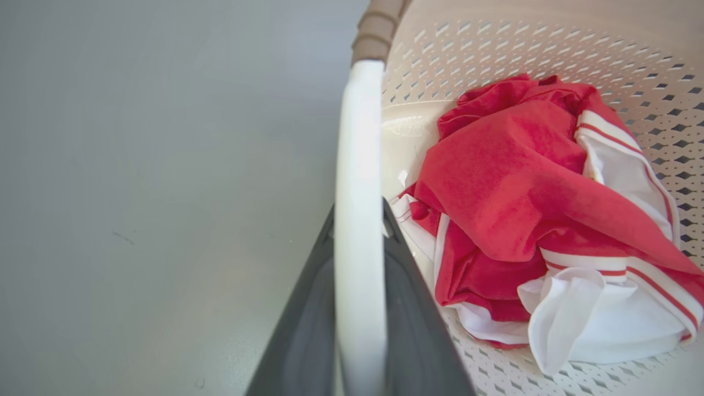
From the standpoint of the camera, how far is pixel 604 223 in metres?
0.149

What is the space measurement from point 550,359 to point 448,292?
0.070m

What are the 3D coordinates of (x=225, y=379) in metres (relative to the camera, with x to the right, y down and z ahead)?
(-0.095, 0.145, 0.198)

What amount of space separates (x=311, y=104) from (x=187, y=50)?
97mm

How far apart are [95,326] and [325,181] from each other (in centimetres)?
19.6

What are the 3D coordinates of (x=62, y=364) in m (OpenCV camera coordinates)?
(-0.204, 0.125, 0.173)

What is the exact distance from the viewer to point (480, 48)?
6.20 inches

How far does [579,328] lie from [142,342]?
0.288 m

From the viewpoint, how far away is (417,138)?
0.204m

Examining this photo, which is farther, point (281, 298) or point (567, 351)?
point (281, 298)

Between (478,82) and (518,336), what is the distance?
18.0 centimetres

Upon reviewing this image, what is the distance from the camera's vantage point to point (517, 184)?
0.503 feet

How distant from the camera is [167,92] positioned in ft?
0.623

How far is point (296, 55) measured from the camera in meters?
0.212

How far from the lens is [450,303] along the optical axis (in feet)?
0.637

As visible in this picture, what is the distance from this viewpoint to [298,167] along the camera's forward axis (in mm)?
213

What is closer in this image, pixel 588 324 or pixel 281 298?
pixel 588 324

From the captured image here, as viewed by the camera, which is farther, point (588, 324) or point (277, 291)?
point (277, 291)

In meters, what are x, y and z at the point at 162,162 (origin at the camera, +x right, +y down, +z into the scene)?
(-0.135, -0.019, 0.190)

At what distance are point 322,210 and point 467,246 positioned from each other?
0.111 m

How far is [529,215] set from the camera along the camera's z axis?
0.533 ft
